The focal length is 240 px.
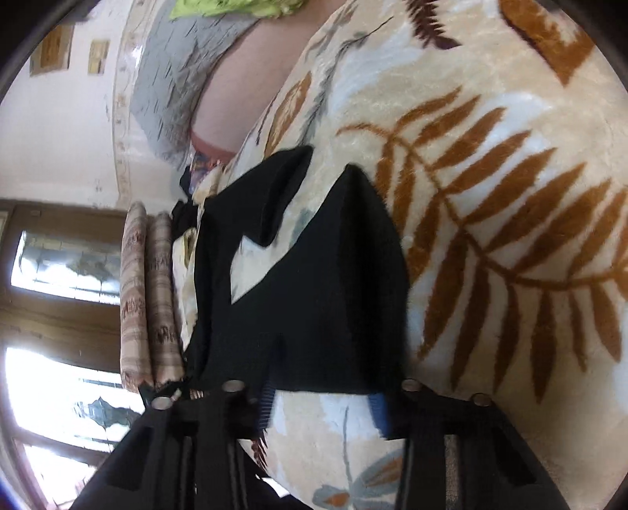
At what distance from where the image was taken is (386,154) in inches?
4.64

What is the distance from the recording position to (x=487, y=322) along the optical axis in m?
0.075

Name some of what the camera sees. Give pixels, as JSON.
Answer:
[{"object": "pants", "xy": [322, 294]}]

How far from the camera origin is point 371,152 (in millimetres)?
127

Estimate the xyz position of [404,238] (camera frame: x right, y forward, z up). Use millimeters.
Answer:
(43, 111, 19)

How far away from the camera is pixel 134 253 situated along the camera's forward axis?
67.7 cm

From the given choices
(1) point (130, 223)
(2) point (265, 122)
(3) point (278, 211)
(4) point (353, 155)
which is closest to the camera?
(4) point (353, 155)

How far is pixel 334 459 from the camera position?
0.129 meters

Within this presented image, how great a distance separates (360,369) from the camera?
10.7 centimetres

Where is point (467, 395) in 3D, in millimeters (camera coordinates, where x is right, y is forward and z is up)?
(62, 76, -48)

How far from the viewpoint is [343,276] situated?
127 millimetres

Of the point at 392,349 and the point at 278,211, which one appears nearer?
the point at 392,349

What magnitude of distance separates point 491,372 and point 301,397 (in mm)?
141

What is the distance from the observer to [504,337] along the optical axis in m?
0.068

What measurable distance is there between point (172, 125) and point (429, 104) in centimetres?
70.7

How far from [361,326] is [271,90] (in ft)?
1.840

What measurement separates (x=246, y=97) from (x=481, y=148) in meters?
0.577

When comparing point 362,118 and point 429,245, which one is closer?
point 429,245
